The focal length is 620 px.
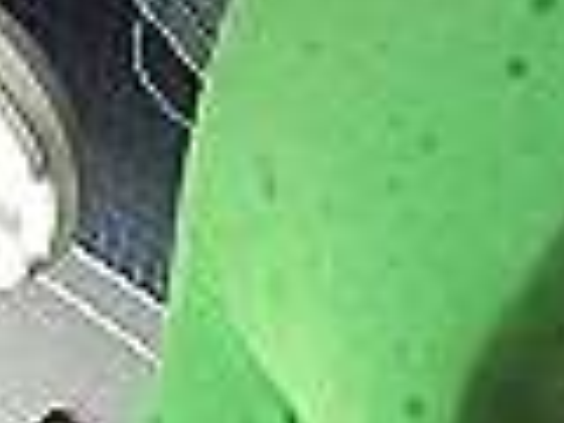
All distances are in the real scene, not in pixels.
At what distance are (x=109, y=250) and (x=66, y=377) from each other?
0.26m

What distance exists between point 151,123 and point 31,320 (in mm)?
437

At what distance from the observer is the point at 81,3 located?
1.00 metres

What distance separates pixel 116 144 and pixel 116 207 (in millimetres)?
132

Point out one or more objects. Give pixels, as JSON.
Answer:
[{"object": "sponge", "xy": [489, 172]}]

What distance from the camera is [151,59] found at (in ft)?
3.33

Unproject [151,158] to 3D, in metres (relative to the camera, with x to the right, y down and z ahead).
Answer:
(-0.222, -0.090, 1.053)

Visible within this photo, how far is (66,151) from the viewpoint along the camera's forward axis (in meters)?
0.64

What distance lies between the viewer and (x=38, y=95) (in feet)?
2.04

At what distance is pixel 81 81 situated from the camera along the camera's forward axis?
1.06m

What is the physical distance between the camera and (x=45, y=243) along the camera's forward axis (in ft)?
2.21

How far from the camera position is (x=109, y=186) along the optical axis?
1.14 meters

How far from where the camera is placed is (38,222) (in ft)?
2.17

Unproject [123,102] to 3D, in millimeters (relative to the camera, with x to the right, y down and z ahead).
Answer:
(-265, -183, 1033)
